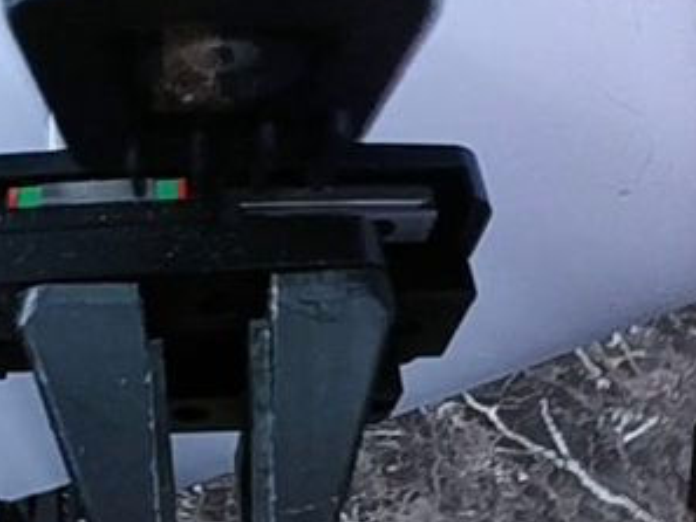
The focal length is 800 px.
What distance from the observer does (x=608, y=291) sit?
0.78m

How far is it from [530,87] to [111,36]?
65.9 centimetres

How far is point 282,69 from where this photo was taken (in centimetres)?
7.7

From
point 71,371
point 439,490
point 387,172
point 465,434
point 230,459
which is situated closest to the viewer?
point 71,371

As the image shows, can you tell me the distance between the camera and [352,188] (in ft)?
0.46

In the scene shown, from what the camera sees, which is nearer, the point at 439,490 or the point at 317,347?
the point at 317,347

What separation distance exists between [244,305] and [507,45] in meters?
0.59

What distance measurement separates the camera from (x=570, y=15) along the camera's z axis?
26.64 inches

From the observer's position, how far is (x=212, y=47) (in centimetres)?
7.0

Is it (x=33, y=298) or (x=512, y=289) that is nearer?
(x=33, y=298)

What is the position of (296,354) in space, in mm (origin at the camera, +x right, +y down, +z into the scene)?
(-8, 14, 119)

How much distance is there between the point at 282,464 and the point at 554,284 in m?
0.68

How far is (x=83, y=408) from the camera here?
0.11 metres

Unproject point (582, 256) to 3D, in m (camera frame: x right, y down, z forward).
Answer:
(0.227, -0.007, 0.758)

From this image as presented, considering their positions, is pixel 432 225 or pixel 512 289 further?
pixel 512 289

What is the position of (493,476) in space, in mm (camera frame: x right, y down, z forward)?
(114, 162, 594)

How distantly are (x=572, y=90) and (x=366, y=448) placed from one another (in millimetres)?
365

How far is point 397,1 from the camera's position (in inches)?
2.50

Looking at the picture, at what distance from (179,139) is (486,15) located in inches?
23.77

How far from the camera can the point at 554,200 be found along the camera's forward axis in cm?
72.9

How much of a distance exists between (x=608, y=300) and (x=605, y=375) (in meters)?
0.13

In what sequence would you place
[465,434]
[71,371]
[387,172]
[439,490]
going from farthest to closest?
1. [465,434]
2. [439,490]
3. [387,172]
4. [71,371]

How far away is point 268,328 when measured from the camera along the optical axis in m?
0.12
